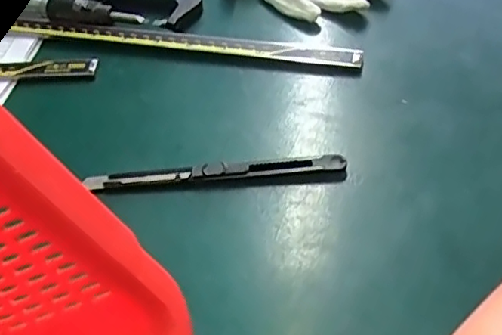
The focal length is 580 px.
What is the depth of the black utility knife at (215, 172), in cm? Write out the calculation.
Edges: (82, 183), (346, 162)
True size across the view ≈ 15.0 cm
Size in the image = sqrt((346 - 82)^2 + (183 - 162)^2) = 265 px
Distance = focal length * true size / size in the image = 580 * 15.0 / 265 = 32.8 cm
